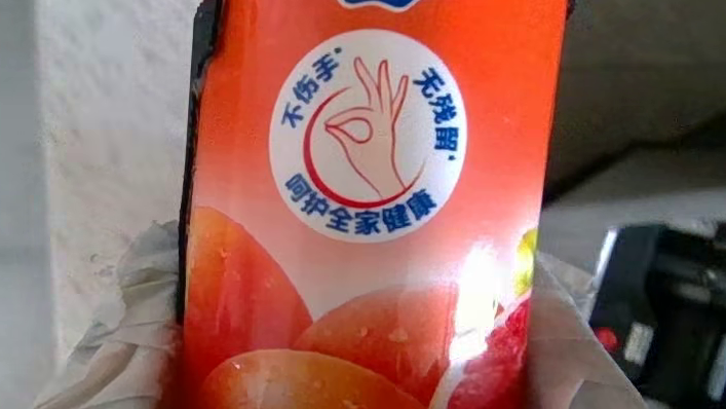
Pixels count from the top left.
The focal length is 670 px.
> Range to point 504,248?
about 9.7 cm
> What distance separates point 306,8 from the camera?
about 9.1 cm
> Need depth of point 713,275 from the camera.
about 77.5 cm
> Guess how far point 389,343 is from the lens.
about 9.0 cm
